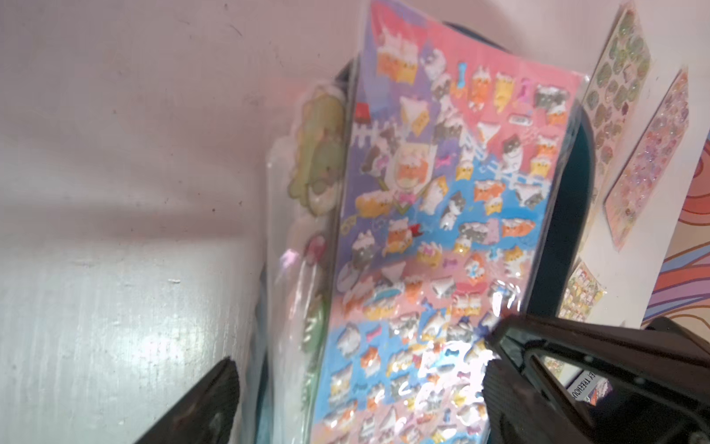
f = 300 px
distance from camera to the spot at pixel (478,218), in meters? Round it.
It's about 0.12 m away.
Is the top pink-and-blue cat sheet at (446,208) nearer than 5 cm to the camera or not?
no
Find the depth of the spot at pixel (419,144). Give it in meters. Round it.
It's 0.10 m away.
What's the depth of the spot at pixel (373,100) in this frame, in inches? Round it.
It's roughly 4 in from the lens.
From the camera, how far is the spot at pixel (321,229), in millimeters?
It's 100 mm away.
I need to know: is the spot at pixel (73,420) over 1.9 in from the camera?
yes
